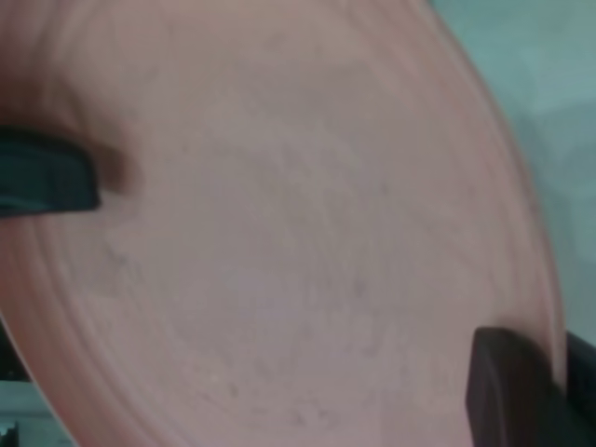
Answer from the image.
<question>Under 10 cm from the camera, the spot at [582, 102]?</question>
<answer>No</answer>
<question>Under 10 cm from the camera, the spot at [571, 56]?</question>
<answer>No</answer>
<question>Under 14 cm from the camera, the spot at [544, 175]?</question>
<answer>No</answer>
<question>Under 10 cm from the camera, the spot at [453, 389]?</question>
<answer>No</answer>
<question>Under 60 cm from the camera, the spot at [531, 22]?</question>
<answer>Yes</answer>
